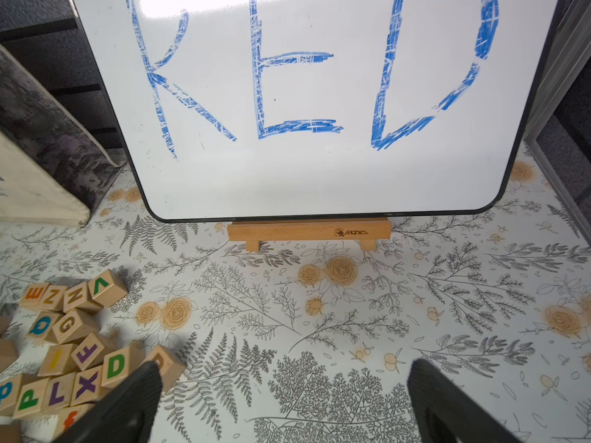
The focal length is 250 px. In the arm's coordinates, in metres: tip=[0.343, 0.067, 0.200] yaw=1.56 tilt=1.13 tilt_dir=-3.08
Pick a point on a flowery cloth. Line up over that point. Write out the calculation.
Flowery cloth: pixel (299, 327)
Spot straight below the gripper: (312, 416)
Offset right in the image ≈ -0.009 m
Offset up in the image ≈ 0.078 m
Image right, in the arm's axes = (cos(yaw), sin(yaw)) = (cos(1.56), sin(1.56)) = (0.011, 1.000)
Image up, in the arm's axes = (-sin(yaw), cos(yaw)) = (-1.000, 0.011)
Move = offset right × image right + offset up × image up = -0.009 × (0.011, 1.000) + 0.078 × (-1.000, 0.011) = (-0.078, -0.008) m
Goal = tip + move = (0.343, 0.067) + (-0.078, -0.008) = (0.265, 0.059) m
Length of the move = √((-0.078)² + (-0.008)²) = 0.078 m
Lined up before moving (within 0.02 m)? 0.078 ≥ 0.02, so no
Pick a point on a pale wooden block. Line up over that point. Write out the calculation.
Pale wooden block: pixel (6, 393)
Spot straight below the gripper: (312, 416)
Offset right in the image ≈ -0.320 m
Offset up in the image ≈ 0.019 m
Image right, in the arm's axes = (cos(yaw), sin(yaw)) = (cos(1.56), sin(1.56)) = (0.011, 1.000)
Image up, in the arm's axes = (-sin(yaw), cos(yaw)) = (-1.000, 0.011)
Move = offset right × image right + offset up × image up = -0.320 × (0.011, 1.000) + 0.019 × (-1.000, 0.011) = (-0.023, -0.320) m
Goal = tip + move = (0.343, 0.067) + (-0.023, -0.320) = (0.320, -0.253) m
Length of the move = √((-0.023)² + (-0.320)²) = 0.321 m
Lined up before moving (within 0.02 m)? 0.321 ≥ 0.02, so no
